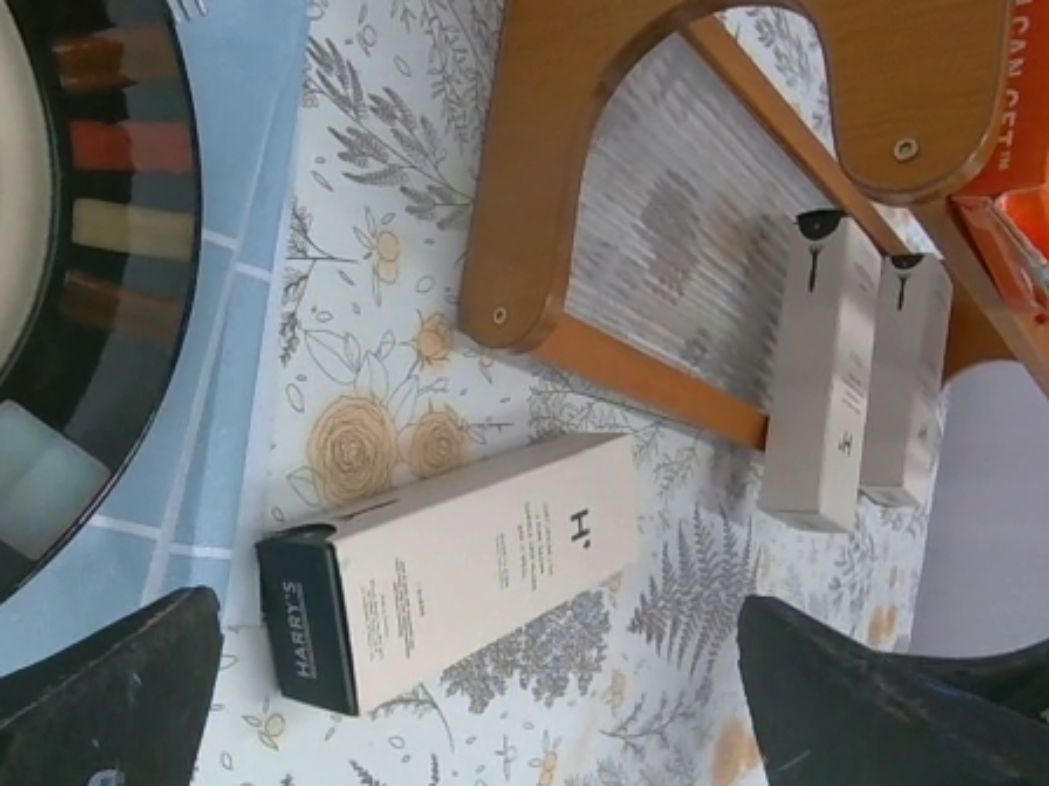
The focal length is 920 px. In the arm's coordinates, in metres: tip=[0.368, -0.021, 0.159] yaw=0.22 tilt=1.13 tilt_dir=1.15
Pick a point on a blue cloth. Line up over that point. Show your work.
Blue cloth: pixel (172, 527)
Where the gripper would land: (78, 549)
Error right in the picture ≈ 0.024 m
Error up in the picture ≈ 0.004 m
Picture right, in the arm's axes = (cos(yaw), sin(yaw)) = (cos(0.22), sin(0.22)) = (0.976, 0.218)
Picture up, in the arm's axes = (-sin(yaw), cos(yaw)) = (-0.218, 0.976)
Move = error right × picture right + error up × picture up = 0.024 × (0.976, 0.218) + 0.004 × (-0.218, 0.976) = (0.023, 0.009) m
Goal = tip + move = (0.368, -0.021) + (0.023, 0.009) = (0.391, -0.012) m
Distance to move = √(0.023² + 0.009²) = 0.025 m
Lined up before moving (within 0.02 m)? 0.025 ≥ 0.02, so no
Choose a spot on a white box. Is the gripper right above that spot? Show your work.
White box: pixel (818, 405)
Where the gripper would land: (78, 549)
Error right in the picture ≈ 0.372 m
Error up in the picture ≈ 0.046 m
Picture right, in the arm's axes = (cos(yaw), sin(yaw)) = (cos(0.22), sin(0.22)) = (0.976, 0.218)
Picture up, in the arm's axes = (-sin(yaw), cos(yaw)) = (-0.218, 0.976)
Move = error right × picture right + error up × picture up = 0.372 × (0.976, 0.218) + 0.046 × (-0.218, 0.976) = (0.353, 0.126) m
Goal = tip + move = (0.368, -0.021) + (0.353, 0.126) = (0.721, 0.105) m
Distance to move = √(0.353² + 0.126²) = 0.375 m
Lined up (within 0.02 m)? 0.375 ≥ 0.02, so no
